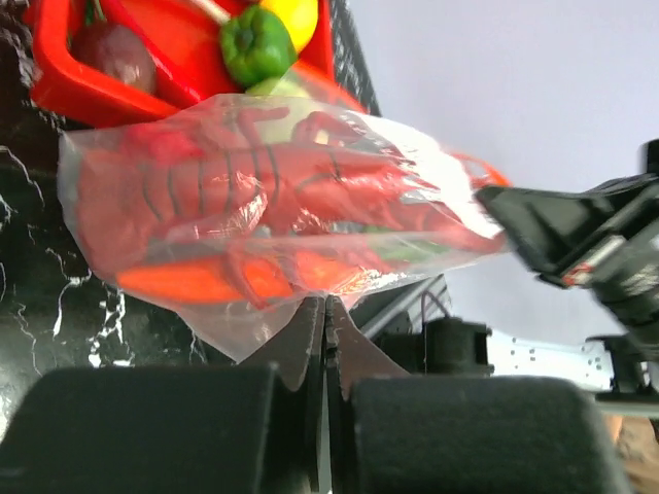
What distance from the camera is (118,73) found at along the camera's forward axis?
0.915 feet

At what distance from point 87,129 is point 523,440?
1.203ft

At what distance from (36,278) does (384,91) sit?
0.674 m

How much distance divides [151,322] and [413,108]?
635mm

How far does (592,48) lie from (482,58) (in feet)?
0.534

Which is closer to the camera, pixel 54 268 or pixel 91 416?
pixel 91 416

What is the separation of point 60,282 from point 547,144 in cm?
70.8

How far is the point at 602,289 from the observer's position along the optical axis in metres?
0.301

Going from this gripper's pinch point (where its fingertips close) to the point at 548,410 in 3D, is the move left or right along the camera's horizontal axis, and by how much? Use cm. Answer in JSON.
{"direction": "right", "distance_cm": 2.0}

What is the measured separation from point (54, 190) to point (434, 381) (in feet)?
1.086

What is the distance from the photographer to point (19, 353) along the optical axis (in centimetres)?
25.3

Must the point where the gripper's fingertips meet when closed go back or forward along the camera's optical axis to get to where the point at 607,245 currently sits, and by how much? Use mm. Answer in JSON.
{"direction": "forward", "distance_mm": 126}

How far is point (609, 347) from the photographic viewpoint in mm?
540

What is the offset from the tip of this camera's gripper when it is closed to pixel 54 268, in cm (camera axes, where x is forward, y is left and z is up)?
(12.8, 19.1, 0.7)

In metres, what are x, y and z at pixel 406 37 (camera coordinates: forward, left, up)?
(0.748, -0.141, 0.401)

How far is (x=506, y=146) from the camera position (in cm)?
70.5

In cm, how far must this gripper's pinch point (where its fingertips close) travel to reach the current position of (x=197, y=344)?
24.6

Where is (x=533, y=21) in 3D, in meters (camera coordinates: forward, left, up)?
(0.639, -0.327, 0.370)

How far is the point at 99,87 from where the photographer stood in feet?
0.806

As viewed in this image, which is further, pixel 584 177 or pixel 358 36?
pixel 358 36

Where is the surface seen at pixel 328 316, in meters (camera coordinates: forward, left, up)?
(0.120, 0.001, -0.020)

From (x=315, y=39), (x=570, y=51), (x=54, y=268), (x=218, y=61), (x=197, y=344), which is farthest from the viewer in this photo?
(x=570, y=51)

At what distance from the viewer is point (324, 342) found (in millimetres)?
101

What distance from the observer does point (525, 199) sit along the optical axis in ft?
0.912

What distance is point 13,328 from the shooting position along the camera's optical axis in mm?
253

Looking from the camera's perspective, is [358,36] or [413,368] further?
[358,36]

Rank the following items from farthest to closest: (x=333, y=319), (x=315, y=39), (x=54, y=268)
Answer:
(x=315, y=39) → (x=54, y=268) → (x=333, y=319)
